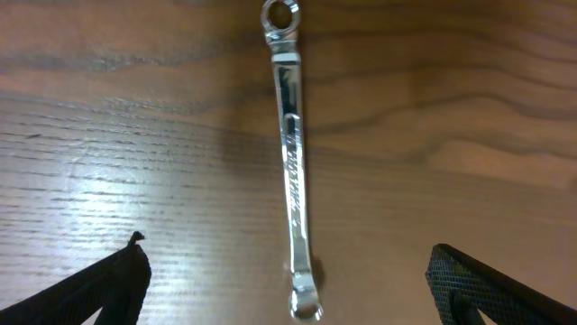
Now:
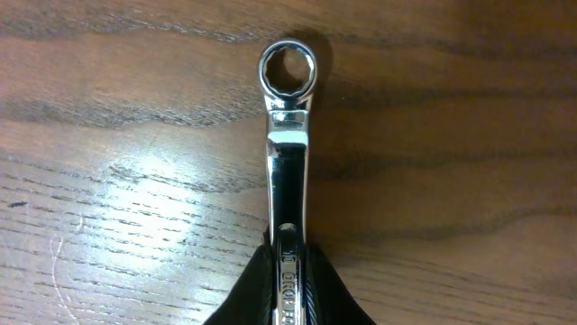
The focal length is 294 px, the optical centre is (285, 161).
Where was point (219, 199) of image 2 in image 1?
[191, 117]
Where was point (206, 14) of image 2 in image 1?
out of view
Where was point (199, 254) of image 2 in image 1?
[180, 160]
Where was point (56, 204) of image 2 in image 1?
[65, 133]
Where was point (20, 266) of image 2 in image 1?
[39, 187]
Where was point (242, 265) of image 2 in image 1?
[212, 165]
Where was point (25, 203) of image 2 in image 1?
[40, 135]
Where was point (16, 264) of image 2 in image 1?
[36, 186]
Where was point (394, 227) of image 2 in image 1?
[309, 127]
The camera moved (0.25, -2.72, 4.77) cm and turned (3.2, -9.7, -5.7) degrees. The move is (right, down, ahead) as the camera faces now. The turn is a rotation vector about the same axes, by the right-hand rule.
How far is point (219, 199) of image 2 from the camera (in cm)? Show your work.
Same point in image 1: (191, 117)
Lens distortion: small
With the camera's turn undone = (191, 117) rotated by (-3.2, 9.7, 5.7) degrees = (248, 129)
Parallax in y = 129 − 199 = -70 px
Pixels from centre = 129 − 161 = -32 px
Depth = (focal length × move down − pixels from centre × move ahead) / parallax = (294 × (-2.72) − (-32) × 4.77) / (-70) = (-799.68 − (-152.64)) / (-70) = -647.04 / (-70) = 9.2 cm
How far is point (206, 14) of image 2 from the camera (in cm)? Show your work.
Same point in image 1: out of view, so can't triangulate
Depth by eye ≈ 7.9 cm
